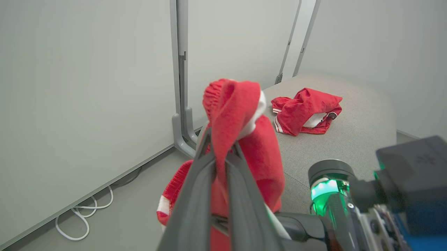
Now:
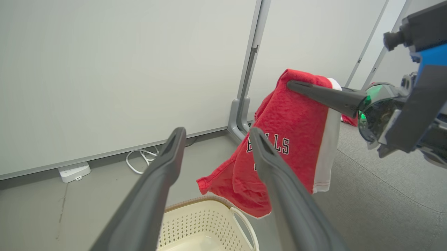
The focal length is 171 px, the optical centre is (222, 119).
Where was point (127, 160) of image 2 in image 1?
[57, 226]
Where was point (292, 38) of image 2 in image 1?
[222, 36]
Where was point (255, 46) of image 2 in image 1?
[183, 53]
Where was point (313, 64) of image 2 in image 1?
[248, 56]
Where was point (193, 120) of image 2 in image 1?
[129, 153]
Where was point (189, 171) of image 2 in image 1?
[140, 213]
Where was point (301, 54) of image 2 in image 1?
[234, 50]
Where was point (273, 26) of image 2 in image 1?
[198, 27]
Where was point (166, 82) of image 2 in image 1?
[74, 126]
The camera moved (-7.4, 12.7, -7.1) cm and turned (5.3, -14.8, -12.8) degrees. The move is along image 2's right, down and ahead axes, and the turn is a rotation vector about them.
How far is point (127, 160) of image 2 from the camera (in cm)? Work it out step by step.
Match in image 1: (57, 226)
Lens distortion: too large to triangulate
Estimated depth ≈ 72.3 cm
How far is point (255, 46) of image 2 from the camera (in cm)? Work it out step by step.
Match in image 1: (183, 53)
Lens distortion: small
Without the rotation = (183, 53) rotated by (-5.3, 14.8, 12.8) degrees = (241, 70)
Disparity in y = 70 − 46 = 24 px
Pixels from centre = 70 − 119 = -49 px
Depth = (focal length × move down − pixels from centre × move ahead) ÷ disparity = (171 × 12.7 − (-49) × (-7.1)) ÷ 24 = (2171.7 − 347.9) ÷ 24 = 1823.8 ÷ 24 = 76.0 cm
